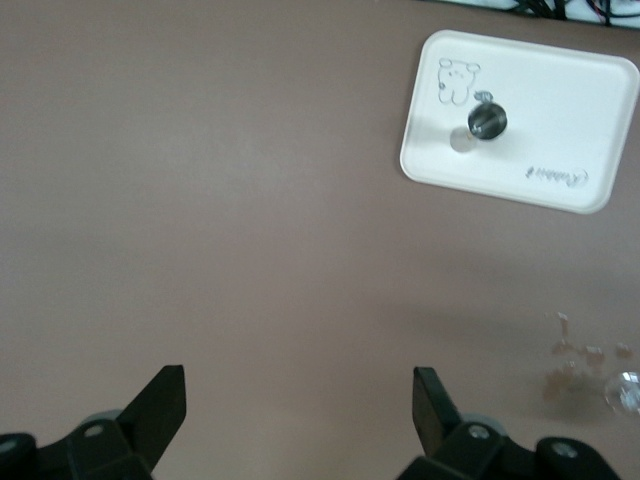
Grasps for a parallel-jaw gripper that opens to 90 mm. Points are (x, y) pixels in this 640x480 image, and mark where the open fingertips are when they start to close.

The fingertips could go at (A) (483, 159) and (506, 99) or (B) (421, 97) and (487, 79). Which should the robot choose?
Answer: A

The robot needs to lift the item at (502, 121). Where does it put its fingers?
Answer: [[467, 103], [496, 147]]

